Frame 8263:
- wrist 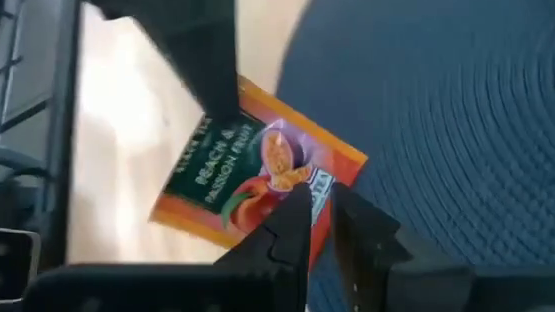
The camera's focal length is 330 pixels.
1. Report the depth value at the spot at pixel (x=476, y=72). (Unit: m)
0.151
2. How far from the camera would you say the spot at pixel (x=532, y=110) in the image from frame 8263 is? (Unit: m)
0.135
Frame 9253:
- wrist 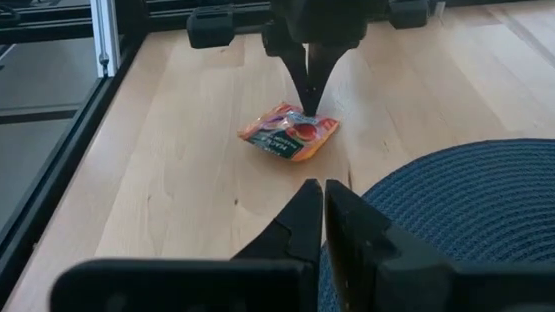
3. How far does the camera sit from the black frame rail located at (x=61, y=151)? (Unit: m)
0.301
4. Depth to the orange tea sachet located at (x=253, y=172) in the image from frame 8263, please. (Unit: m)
0.136
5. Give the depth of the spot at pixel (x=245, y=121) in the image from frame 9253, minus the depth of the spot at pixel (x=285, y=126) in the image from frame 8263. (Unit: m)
0.170
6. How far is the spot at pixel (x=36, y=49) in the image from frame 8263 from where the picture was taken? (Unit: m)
2.073
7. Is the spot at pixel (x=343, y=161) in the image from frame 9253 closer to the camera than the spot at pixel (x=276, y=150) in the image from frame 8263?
Nope.
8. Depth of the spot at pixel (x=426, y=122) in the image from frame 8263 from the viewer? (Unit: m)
0.153
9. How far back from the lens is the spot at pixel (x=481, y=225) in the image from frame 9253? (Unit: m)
0.210
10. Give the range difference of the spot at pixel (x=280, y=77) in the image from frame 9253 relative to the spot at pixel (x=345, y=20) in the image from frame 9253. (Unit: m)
0.166
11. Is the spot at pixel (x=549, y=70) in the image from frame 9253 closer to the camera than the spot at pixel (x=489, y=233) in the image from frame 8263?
Nope.
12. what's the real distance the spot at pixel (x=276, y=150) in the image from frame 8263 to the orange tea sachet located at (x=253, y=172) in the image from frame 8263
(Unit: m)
0.013
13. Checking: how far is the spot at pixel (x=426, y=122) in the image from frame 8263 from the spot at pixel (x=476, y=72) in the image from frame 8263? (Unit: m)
0.035
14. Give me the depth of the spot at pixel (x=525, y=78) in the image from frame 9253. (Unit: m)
0.313
